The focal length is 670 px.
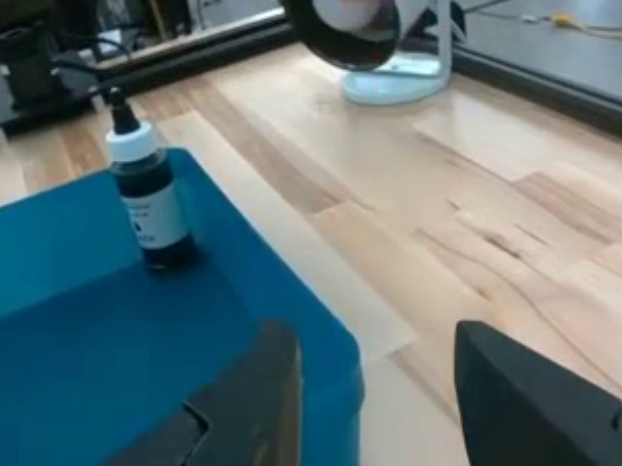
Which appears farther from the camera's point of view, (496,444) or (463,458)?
(463,458)

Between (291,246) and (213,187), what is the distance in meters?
0.08

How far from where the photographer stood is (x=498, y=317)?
346mm

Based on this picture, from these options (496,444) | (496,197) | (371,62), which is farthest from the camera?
(371,62)

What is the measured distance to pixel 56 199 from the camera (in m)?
0.41

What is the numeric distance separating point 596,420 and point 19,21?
0.71 metres

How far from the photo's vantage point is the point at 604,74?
8.484 feet

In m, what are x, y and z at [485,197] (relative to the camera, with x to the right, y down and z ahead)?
(0.117, -0.024, 0.443)

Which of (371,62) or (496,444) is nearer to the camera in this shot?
(496,444)

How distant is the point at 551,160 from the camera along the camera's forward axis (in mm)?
467

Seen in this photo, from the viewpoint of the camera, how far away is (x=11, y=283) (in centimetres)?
42.0

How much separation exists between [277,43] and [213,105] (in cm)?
16.9

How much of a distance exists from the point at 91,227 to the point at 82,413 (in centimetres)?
13.2

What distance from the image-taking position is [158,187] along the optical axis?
39.7 centimetres

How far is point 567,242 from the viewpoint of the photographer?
38.8 centimetres

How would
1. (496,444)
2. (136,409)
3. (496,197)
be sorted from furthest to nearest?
(496,197) → (136,409) → (496,444)

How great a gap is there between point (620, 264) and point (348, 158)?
0.746ft

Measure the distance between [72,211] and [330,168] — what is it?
0.20 m

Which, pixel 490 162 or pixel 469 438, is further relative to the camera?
pixel 490 162

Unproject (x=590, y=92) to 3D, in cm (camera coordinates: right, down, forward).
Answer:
(21.6, -10.8, 51.1)

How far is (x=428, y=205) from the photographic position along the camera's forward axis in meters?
0.45

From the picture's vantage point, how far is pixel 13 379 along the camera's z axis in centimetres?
37.5

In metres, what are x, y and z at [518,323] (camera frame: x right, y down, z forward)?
(0.106, 0.046, 0.339)
